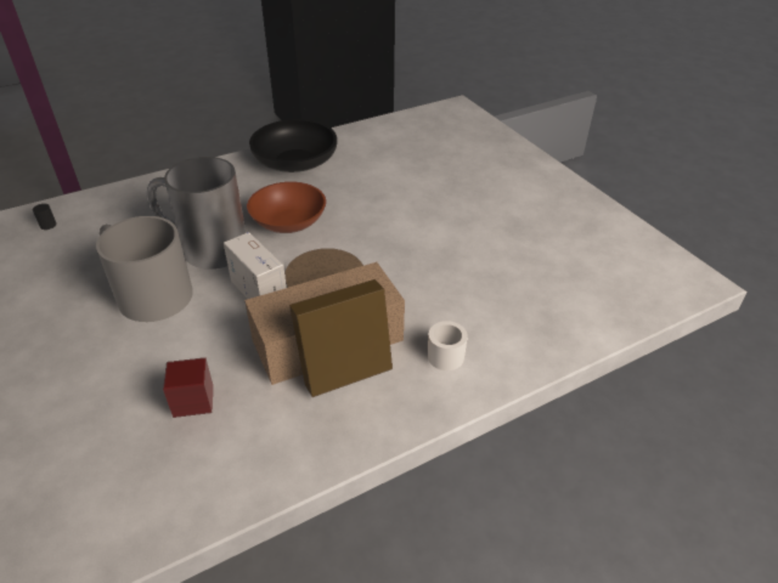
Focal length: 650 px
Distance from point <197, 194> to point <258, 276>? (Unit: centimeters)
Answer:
11.2
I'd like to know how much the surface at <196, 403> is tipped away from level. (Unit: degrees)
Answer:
90
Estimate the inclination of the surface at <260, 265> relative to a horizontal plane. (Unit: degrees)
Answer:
0
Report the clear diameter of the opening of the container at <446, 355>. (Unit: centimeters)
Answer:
2.7
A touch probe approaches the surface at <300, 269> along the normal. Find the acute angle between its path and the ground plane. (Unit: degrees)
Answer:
90
